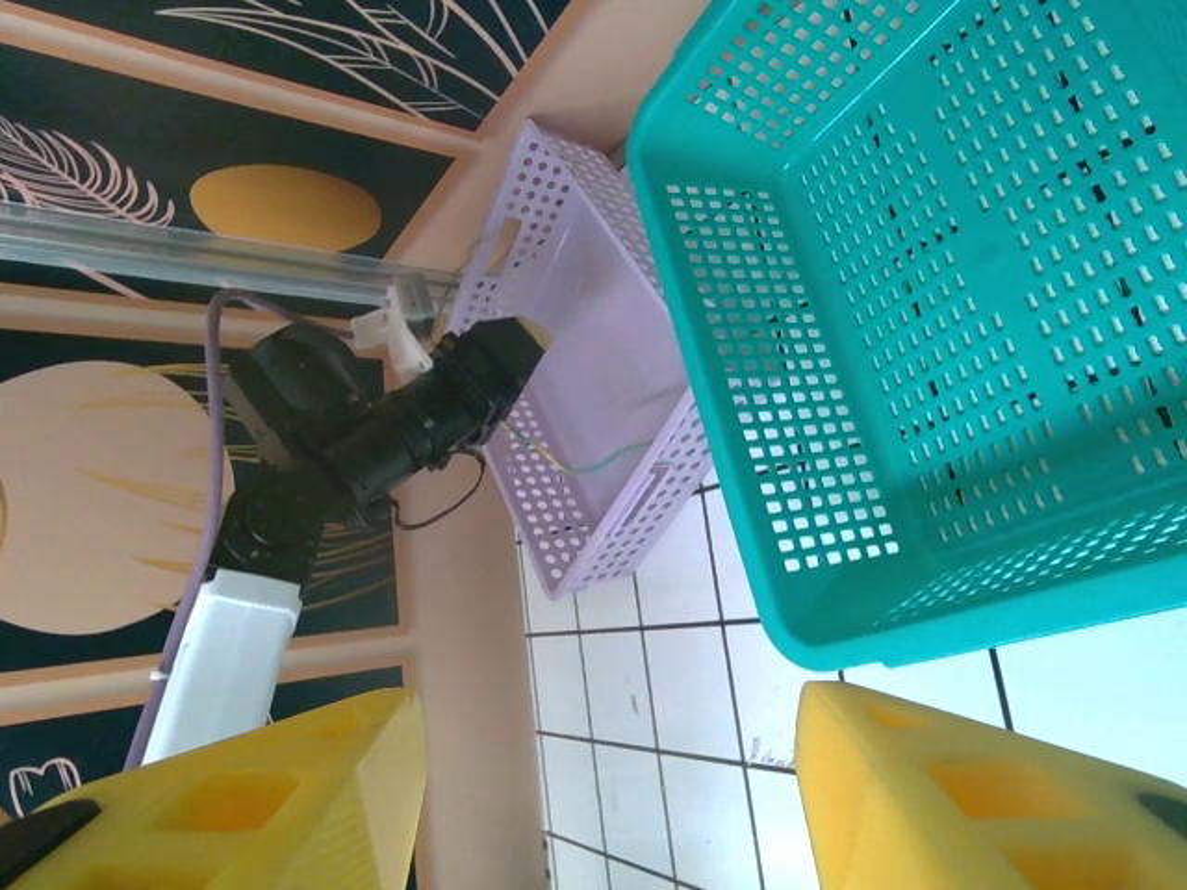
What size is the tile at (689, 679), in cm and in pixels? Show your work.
True span ~ 9.5 cm
Edge pixels: (682, 628), (699, 753)
Span in the image = sqrt((699 - 682)**2 + (753 - 628)**2) = 126 px
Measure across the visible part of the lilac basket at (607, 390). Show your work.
True span ~ 37.6 cm
Edge pixels: (511, 158), (633, 569)
Span in the image = sqrt((633 - 511)**2 + (569 - 158)**2) = 429 px
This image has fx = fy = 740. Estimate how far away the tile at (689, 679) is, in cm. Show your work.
Depth = focal length * true span / span in the image = 740 * 9.5 / 126 = 55.8 cm
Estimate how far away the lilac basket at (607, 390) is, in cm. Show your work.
Depth = focal length * true span / span in the image = 740 * 37.6 / 429 = 64.9 cm
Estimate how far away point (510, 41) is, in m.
0.543
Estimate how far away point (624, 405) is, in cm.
63.7
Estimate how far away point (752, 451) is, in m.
0.401
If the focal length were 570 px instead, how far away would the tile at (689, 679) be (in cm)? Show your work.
Depth = focal length * true span / span in the image = 570 * 9.5 / 126 = 43.0 cm
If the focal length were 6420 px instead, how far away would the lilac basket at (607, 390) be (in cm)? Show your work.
Depth = focal length * true span / span in the image = 6420 * 37.6 / 429 = 562.7 cm
